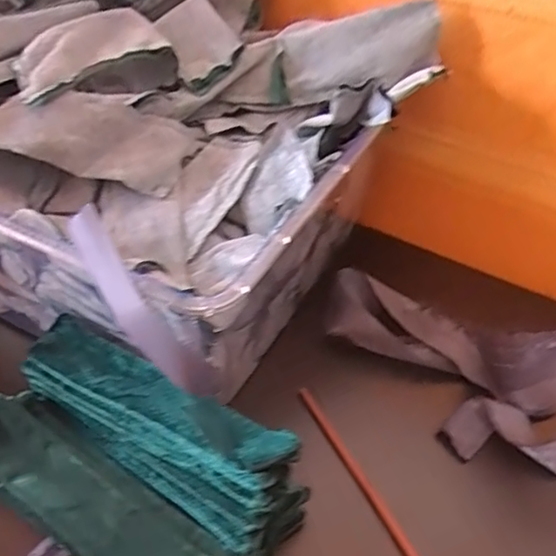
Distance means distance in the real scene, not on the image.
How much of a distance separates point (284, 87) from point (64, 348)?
0.821 feet

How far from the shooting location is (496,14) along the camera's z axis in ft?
1.454

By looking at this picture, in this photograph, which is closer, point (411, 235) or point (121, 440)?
point (121, 440)

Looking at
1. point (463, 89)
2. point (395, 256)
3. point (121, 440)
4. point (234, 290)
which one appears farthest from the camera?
point (395, 256)

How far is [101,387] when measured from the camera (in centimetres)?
32.9

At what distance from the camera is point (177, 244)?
373 millimetres

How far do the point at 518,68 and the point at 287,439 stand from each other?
1.017 ft

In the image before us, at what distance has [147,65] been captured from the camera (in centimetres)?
41.5

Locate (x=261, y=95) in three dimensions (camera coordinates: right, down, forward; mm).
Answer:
(-16, -131, 462)

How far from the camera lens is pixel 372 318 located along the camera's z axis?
464 mm

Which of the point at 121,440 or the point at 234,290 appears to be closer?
the point at 234,290

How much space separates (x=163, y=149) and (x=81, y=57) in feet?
0.242

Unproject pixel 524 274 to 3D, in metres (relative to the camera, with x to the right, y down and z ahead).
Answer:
(0.208, 0.004, 0.529)

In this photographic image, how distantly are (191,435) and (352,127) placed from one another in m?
0.238

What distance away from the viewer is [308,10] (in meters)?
0.523

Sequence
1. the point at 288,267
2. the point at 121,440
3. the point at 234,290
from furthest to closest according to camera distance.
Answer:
the point at 288,267, the point at 121,440, the point at 234,290

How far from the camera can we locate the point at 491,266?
540 mm

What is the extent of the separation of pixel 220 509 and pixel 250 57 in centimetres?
32.1

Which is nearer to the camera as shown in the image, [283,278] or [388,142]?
[283,278]

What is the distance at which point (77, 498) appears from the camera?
1.019 ft

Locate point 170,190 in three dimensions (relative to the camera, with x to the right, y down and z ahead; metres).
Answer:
(-0.074, -0.055, 0.389)

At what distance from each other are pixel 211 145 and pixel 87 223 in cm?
13.5

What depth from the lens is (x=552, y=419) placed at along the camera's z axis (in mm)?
417
